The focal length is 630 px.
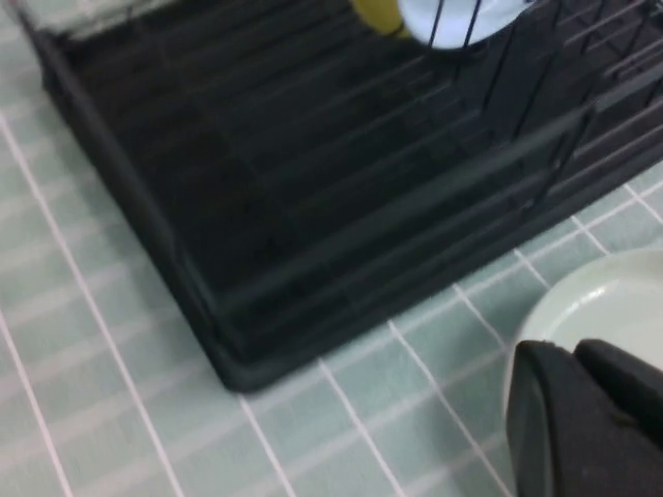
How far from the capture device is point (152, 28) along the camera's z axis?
0.494m

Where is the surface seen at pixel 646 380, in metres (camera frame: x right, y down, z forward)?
(0.046, 0.018, 0.090)

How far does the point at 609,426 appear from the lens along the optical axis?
6.1cm

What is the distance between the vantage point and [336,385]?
35.5 cm

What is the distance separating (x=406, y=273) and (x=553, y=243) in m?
0.100

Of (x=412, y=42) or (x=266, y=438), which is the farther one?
(x=412, y=42)

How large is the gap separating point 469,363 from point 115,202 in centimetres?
25.1

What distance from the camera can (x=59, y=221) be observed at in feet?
1.358

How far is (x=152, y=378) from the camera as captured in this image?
35.8 cm

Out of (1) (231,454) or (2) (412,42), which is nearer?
(1) (231,454)

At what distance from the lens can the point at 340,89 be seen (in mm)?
458

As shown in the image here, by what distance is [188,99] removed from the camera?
0.459 m

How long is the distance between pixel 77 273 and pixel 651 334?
0.344 metres

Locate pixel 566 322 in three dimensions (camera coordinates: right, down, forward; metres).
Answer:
(0.140, 0.038, 0.367)

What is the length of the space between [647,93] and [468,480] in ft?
0.999

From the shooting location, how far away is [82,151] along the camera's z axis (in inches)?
17.37

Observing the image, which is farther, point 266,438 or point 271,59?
point 271,59

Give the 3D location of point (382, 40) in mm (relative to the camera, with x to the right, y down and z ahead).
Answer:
(44, -166, 483)

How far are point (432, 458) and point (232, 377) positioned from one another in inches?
4.55

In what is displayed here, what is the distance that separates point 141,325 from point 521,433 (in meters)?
0.304

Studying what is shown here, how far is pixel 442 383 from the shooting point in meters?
0.356
